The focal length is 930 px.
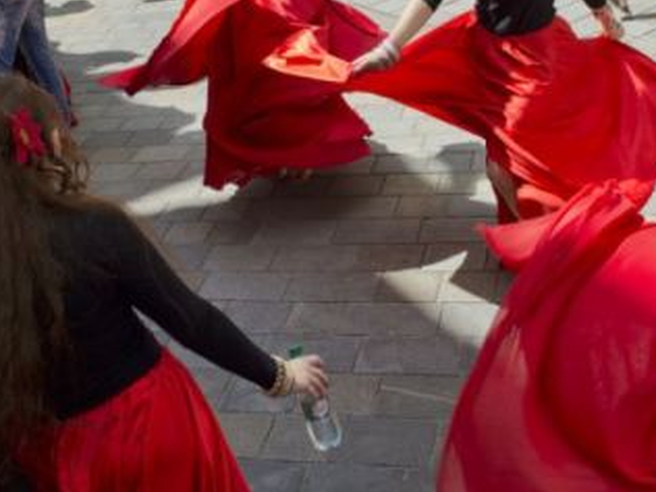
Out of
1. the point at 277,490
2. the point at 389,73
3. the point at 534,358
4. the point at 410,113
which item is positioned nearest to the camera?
the point at 534,358

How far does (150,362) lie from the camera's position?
2.31m

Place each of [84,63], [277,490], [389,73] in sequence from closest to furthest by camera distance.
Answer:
[277,490] < [389,73] < [84,63]

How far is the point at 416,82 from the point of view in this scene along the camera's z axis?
12.9 feet

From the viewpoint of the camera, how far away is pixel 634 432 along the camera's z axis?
1906mm

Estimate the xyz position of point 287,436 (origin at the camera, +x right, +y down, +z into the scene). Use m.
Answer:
(-0.15, 0.68, 3.39)

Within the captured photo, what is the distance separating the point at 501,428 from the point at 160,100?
5.14 meters

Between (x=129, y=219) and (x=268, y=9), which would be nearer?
(x=129, y=219)

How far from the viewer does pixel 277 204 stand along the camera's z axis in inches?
195

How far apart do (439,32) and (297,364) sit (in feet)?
6.68

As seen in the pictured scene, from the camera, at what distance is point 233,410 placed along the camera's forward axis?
11.7 ft

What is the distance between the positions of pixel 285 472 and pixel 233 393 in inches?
20.8

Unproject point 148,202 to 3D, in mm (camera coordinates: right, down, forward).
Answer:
(-1024, -249, 5269)

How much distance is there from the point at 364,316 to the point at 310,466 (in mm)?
863

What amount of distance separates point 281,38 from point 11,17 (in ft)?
7.12

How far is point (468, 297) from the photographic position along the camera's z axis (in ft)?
12.8

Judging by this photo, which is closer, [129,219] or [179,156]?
[129,219]

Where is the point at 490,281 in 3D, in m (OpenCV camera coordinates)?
(0.69, 0.15, 3.99)

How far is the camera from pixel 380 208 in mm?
4713

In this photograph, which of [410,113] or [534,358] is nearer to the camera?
[534,358]

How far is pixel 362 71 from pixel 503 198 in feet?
2.63

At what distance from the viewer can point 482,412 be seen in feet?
6.66

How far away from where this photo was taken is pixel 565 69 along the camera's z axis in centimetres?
362
